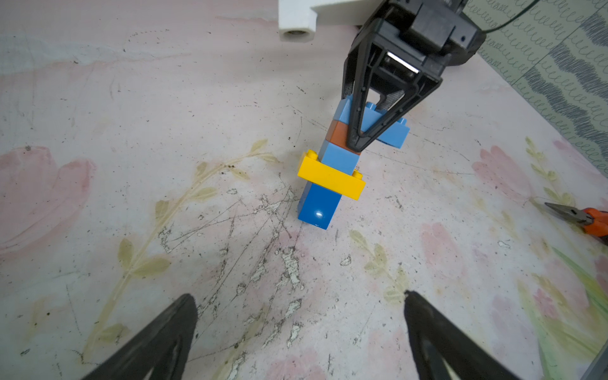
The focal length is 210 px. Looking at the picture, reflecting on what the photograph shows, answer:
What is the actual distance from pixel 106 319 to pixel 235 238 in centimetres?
11.3

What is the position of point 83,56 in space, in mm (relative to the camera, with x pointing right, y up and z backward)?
(-287, 159, -282)

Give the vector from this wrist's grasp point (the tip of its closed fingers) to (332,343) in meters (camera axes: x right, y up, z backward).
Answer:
(0.029, -0.086, -0.101)

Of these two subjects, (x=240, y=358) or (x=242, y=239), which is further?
(x=242, y=239)

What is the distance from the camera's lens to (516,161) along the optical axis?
14.83 inches

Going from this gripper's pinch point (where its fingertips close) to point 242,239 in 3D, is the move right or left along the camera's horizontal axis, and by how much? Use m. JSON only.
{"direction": "left", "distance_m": 0.060}

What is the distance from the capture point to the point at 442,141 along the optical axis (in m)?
0.36

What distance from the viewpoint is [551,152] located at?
16.15 inches

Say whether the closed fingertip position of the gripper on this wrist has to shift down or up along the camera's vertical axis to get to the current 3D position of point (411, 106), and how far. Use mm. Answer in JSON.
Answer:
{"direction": "up", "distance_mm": 110}

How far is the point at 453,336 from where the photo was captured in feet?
0.23

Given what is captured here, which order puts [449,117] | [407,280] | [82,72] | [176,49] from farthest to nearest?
[449,117] > [176,49] > [82,72] > [407,280]

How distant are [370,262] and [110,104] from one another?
353 mm

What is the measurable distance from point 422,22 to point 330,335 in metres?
0.25

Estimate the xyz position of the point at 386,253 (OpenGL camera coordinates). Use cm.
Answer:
(10.0, -7.5, -24.7)

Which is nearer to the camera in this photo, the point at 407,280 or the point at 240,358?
the point at 240,358

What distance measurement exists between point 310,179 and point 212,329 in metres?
0.15

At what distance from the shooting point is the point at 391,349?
0.670 ft

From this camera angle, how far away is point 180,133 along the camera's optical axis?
26.0cm

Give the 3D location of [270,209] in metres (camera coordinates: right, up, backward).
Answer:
(-0.034, -0.026, -0.241)

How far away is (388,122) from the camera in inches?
7.20

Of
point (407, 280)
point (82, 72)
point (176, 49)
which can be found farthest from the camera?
point (176, 49)

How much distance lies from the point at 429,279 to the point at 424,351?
0.19m

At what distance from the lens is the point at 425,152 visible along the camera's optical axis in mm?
337

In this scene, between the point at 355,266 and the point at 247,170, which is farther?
the point at 247,170

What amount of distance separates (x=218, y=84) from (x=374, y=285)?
0.32m

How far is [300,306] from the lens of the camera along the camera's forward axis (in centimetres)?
20.4

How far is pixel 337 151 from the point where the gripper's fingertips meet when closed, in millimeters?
136
